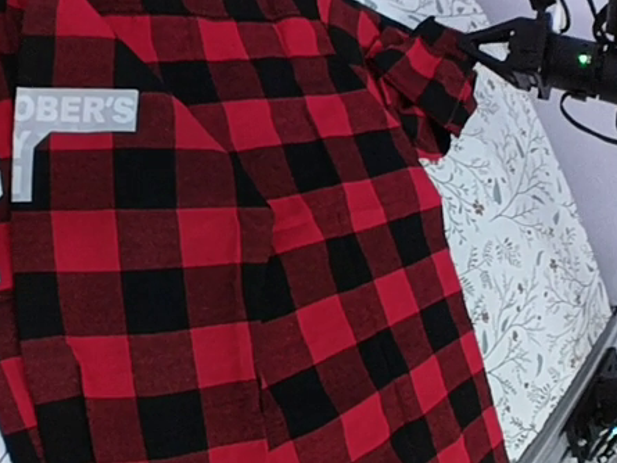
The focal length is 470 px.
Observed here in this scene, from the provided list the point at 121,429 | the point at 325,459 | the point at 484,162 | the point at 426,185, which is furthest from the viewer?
the point at 484,162

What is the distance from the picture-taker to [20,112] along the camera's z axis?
238 mm

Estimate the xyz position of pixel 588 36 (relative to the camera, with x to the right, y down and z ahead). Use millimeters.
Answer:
(415, -293, 579)

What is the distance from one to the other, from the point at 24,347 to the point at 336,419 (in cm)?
20.7

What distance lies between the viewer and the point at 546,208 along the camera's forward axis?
1.892ft

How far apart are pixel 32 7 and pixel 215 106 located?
14.7 centimetres

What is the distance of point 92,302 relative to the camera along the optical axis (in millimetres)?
242

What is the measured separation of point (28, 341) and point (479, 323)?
1.258 ft

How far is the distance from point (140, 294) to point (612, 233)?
701 mm

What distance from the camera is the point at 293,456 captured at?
288mm

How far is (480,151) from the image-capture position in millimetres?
514

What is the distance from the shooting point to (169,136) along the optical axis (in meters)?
0.274

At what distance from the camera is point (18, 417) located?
203 mm

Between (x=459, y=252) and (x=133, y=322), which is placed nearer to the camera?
(x=133, y=322)

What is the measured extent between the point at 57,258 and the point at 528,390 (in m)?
0.464

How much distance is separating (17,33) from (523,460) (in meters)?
0.583

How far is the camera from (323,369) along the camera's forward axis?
1.056 ft

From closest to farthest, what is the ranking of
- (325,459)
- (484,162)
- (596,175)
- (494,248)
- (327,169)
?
(325,459)
(327,169)
(494,248)
(484,162)
(596,175)

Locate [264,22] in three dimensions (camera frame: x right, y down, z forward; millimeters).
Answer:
(-37, -180, 380)

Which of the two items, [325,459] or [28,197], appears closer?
[28,197]

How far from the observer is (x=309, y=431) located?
0.974 ft

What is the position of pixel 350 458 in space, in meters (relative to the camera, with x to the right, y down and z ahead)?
(0.030, 0.162, 0.311)

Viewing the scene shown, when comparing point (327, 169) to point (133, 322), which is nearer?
point (133, 322)
